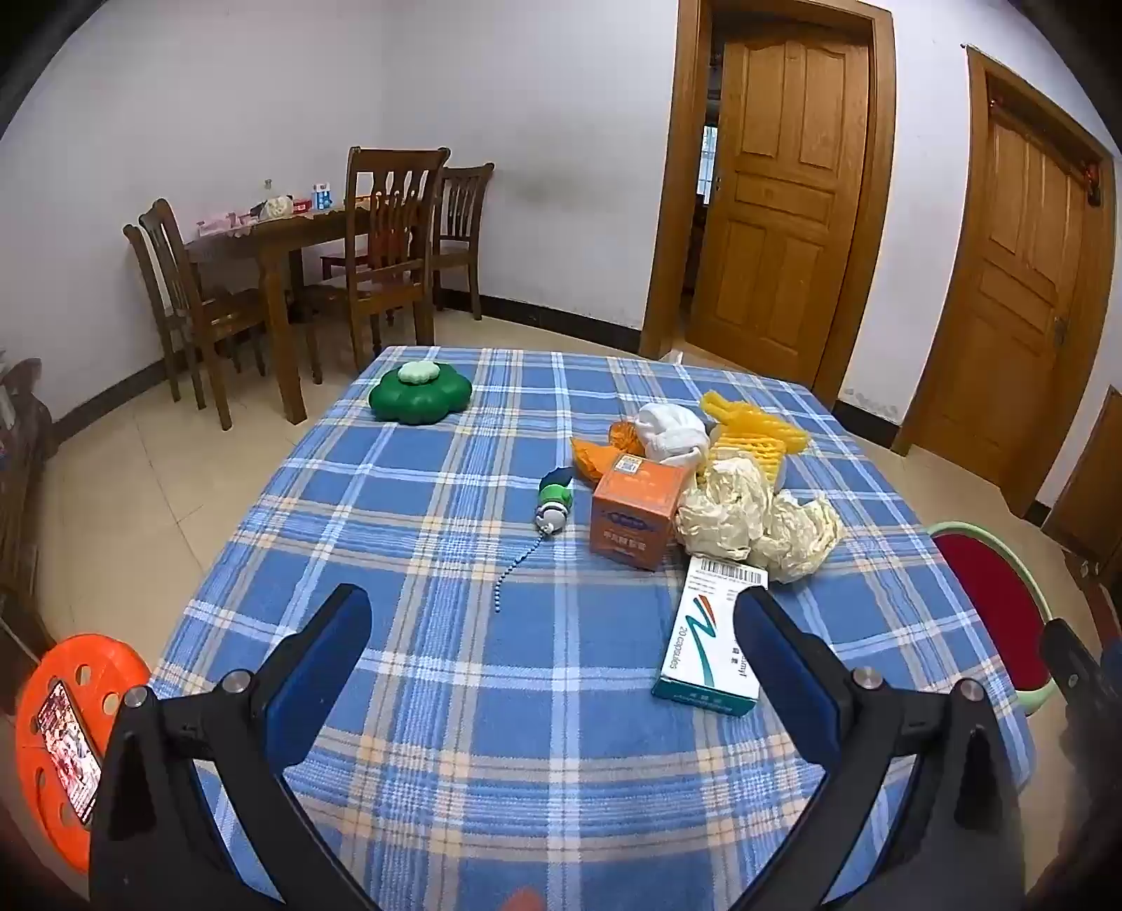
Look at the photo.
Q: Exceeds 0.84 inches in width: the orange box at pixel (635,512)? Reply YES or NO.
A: YES
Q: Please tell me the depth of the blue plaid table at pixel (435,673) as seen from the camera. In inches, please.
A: 7.4
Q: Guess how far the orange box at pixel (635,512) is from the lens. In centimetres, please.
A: 22.8
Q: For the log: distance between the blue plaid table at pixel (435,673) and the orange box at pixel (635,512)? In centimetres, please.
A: 13.3
